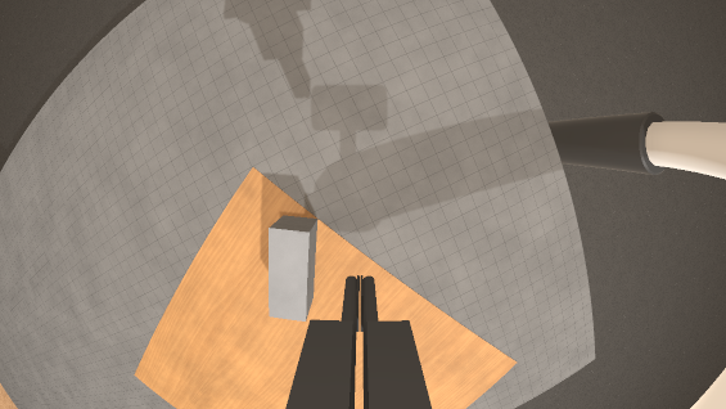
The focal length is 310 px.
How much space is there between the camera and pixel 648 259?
1364 millimetres

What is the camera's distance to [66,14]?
3.475ft

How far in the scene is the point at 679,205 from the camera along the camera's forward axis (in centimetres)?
130.7

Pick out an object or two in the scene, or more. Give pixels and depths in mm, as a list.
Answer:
- block [292, 266]: 278 mm

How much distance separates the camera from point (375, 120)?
1.015 feet

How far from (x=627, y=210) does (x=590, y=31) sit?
0.996m

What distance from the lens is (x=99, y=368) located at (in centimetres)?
37.6

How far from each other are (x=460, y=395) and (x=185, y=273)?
0.408 meters

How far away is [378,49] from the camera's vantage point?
0.296 m

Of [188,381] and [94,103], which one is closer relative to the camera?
[94,103]

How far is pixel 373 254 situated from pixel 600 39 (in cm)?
175.5

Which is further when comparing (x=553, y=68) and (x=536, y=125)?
(x=553, y=68)

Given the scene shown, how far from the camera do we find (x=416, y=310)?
0.346 metres

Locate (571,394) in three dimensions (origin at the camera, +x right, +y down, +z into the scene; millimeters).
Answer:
(1437, 1320, 1531)

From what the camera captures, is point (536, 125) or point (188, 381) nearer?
point (536, 125)

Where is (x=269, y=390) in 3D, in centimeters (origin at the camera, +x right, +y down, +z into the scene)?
(-13.0, 26.1, 36.9)

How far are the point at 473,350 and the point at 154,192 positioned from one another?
0.449 m

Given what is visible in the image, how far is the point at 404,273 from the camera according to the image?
338 millimetres
